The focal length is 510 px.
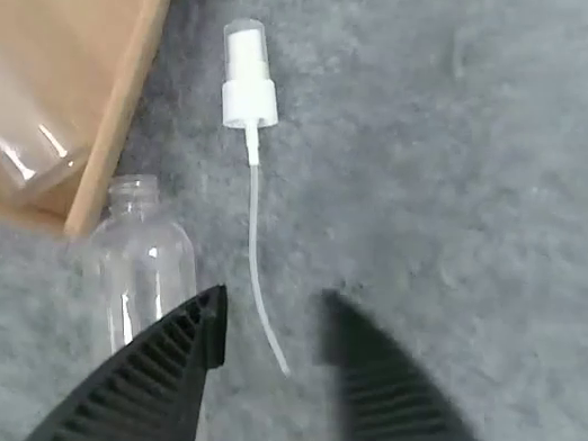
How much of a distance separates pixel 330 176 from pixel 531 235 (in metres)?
0.11

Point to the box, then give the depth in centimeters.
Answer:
(127, 98), 19.5 centimeters

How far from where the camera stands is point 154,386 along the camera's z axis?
96mm

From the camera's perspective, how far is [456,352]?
0.842ft

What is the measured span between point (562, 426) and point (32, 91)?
12.00 inches

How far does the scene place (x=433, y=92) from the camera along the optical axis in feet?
0.84

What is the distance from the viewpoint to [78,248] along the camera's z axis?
8.41 inches

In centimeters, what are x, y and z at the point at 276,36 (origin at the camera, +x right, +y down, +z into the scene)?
(-0.8, -8.6, 23.9)

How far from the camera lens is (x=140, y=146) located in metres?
0.22

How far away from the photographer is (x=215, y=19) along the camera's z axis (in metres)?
0.23

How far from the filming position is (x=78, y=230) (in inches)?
7.45

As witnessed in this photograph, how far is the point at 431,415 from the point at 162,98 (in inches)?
7.12

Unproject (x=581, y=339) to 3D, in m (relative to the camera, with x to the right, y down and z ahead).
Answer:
(0.153, 0.063, 0.275)

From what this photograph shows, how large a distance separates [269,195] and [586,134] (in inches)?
6.99

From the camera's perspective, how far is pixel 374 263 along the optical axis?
0.25 metres
